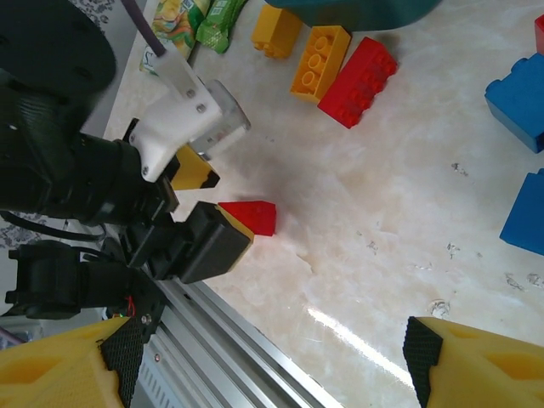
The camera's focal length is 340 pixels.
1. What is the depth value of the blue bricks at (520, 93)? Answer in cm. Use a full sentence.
The blue bricks at (520, 93) has a depth from the camera of 18.4 centimeters.
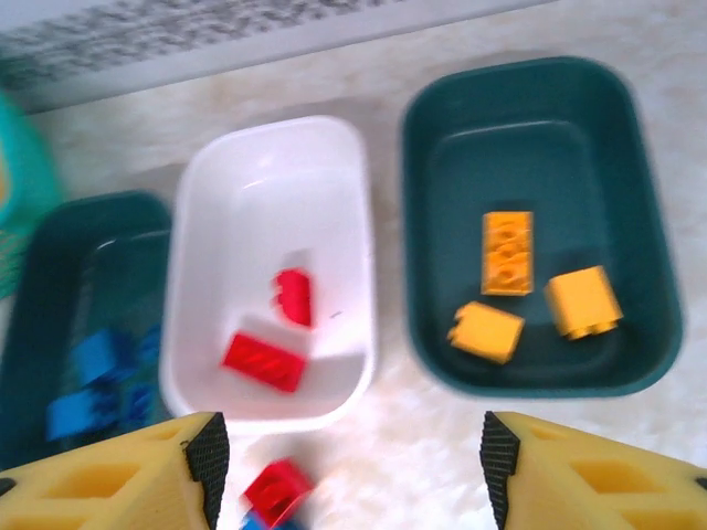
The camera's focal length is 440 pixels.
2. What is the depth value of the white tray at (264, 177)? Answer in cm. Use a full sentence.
The white tray at (264, 177) has a depth from the camera of 41.5 centimeters.
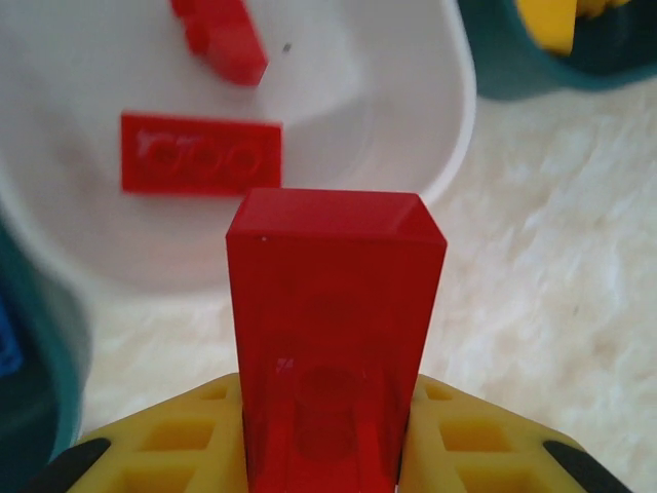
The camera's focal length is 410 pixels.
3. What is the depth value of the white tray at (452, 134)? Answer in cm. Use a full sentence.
The white tray at (452, 134) has a depth from the camera of 15.5 centimeters.
